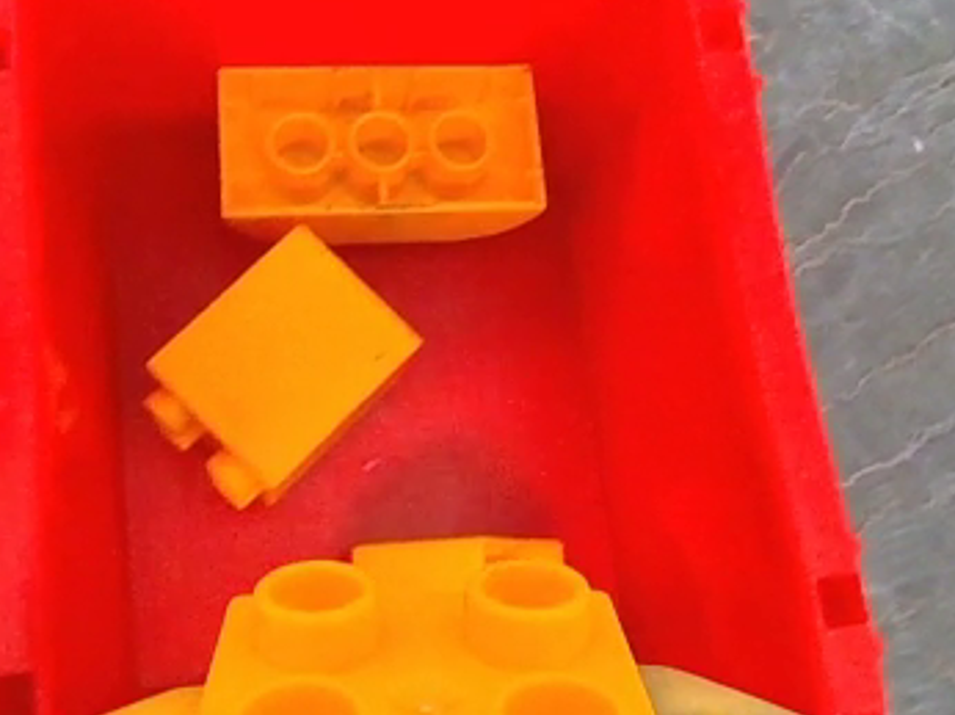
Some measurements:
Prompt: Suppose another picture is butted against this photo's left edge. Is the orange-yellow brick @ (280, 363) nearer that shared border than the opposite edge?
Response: yes

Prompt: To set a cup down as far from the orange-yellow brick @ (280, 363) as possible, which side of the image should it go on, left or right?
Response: right

